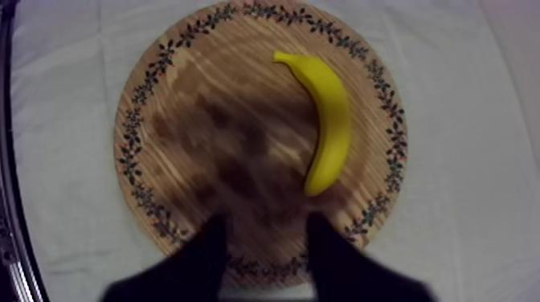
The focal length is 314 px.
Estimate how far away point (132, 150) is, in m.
0.283
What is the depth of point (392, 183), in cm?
31.0
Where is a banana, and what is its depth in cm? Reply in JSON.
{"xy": [328, 120], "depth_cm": 28.6}
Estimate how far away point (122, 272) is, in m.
0.274
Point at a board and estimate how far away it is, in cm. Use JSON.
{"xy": [224, 136], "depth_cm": 30.4}
